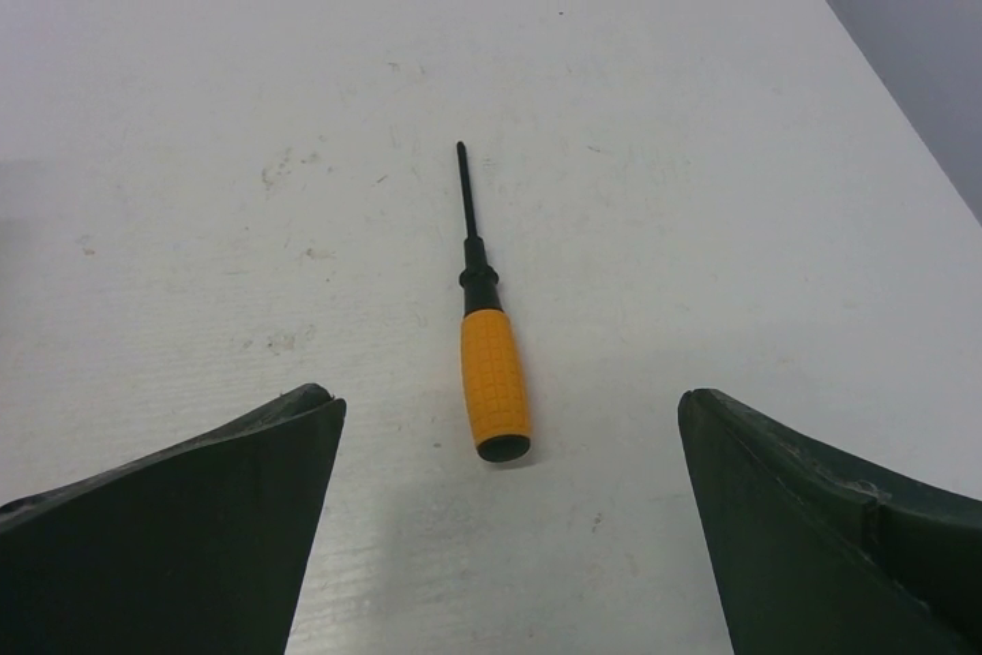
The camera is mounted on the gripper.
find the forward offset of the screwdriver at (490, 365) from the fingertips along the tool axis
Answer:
4.3 cm
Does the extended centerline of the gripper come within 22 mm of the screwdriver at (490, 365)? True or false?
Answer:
false
